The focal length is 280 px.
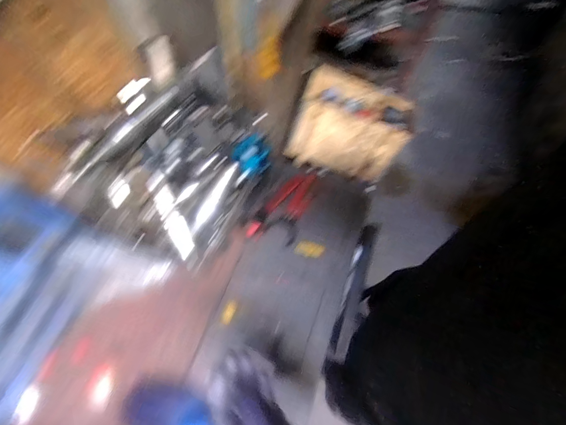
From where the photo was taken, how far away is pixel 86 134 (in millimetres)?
540

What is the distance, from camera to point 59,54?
521 mm

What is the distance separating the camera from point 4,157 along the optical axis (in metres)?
0.48

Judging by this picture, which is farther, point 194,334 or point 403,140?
point 403,140

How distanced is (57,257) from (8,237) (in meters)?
0.07

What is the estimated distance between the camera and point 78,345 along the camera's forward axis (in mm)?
520

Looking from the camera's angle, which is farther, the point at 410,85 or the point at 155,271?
the point at 410,85

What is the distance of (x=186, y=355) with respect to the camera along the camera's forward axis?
52.8 centimetres

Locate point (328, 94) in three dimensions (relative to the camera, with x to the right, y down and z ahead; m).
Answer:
(0.213, -0.548, 1.321)

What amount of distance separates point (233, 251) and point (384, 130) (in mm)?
937

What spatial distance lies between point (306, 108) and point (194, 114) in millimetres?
770

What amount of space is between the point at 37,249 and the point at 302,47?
4.328 feet

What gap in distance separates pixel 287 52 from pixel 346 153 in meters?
0.58

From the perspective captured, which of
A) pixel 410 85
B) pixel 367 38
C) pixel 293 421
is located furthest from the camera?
pixel 410 85

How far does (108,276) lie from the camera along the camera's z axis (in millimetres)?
535

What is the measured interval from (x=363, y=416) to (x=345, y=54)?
4.634ft

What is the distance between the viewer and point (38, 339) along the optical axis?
1.606 feet

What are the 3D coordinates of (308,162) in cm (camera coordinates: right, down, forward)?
(13.4, -25.8, 147.2)

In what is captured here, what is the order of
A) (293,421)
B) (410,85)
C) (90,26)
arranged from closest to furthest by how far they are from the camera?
(293,421), (90,26), (410,85)

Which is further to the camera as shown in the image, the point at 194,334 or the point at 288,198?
the point at 288,198

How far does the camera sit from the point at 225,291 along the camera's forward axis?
0.59 meters

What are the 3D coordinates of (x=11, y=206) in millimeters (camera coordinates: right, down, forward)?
(-443, -9, 463)

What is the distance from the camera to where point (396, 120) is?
4.432ft
